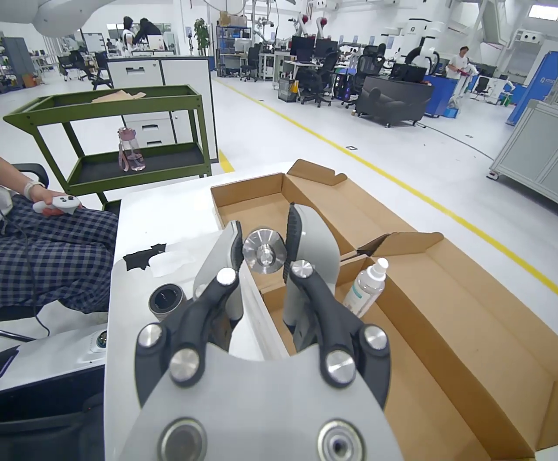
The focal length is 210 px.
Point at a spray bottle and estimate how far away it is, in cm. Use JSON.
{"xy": [364, 286], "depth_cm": 30.2}
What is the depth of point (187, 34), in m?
5.355
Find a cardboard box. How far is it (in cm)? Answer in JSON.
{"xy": [480, 314], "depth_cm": 34.9}
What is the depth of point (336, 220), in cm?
46.5
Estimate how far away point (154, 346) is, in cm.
6.7
